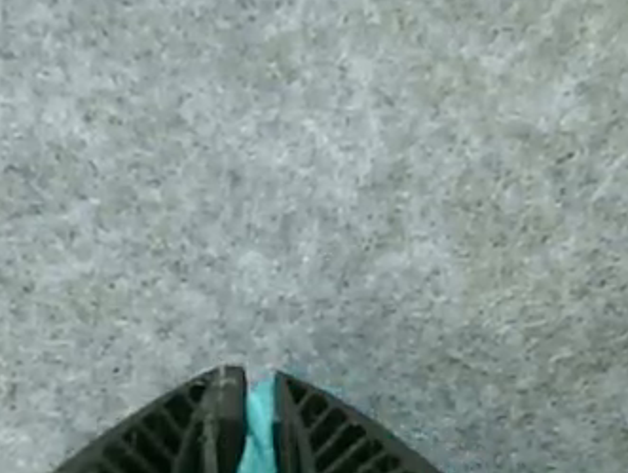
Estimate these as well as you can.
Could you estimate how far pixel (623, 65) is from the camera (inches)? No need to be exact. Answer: Close to 5 inches.
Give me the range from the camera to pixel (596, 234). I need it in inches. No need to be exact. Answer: Somewhere near 6 inches.
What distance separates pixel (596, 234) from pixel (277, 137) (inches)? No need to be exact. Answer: It's about 2 inches.
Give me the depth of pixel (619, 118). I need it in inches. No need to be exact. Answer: About 6 inches.
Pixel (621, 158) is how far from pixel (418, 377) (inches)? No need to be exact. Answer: I'd say 2 inches.
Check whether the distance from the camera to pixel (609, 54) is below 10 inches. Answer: yes
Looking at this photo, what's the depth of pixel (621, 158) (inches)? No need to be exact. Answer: Depth: 6 inches.
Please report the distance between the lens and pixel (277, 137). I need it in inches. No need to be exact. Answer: I'd say 5 inches.
